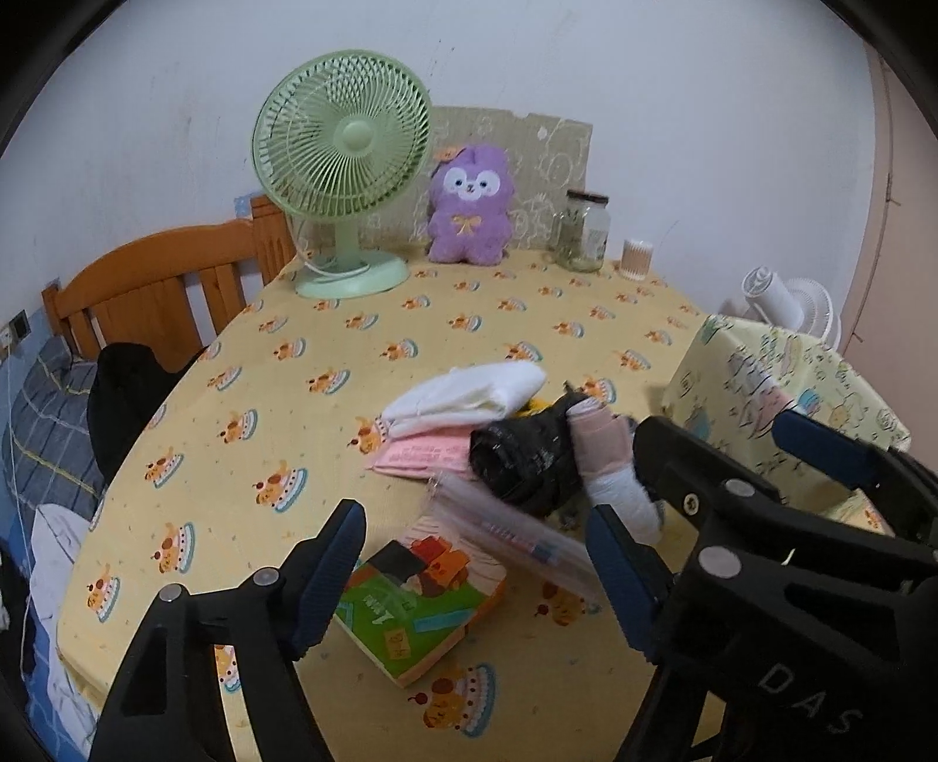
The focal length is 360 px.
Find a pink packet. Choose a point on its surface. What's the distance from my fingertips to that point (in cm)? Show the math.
Where the fingertips would meet: pixel (472, 504), depth ≈ 13.1 cm
Pink packet: pixel (422, 455), depth ≈ 21.3 cm
Forward = object depth - fingertip depth = 21.3 - 13.1 = 8.2 cm
Right of the fingertips ≈ -3.0 cm
Down from the fingertips ≈ -0.8 cm
Straight-line distance = √(forward² + right² + down²) = √(8.2² + (-3.0)² + (-0.8)²) = 8.8 cm
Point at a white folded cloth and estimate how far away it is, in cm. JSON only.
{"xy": [469, 390], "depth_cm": 19.5}
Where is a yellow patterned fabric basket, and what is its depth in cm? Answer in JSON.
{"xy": [756, 376], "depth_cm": 16.5}
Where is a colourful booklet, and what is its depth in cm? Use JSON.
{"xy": [419, 598], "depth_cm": 13.9}
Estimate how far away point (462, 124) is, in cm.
49.0
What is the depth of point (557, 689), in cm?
12.6
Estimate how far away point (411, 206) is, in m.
0.585
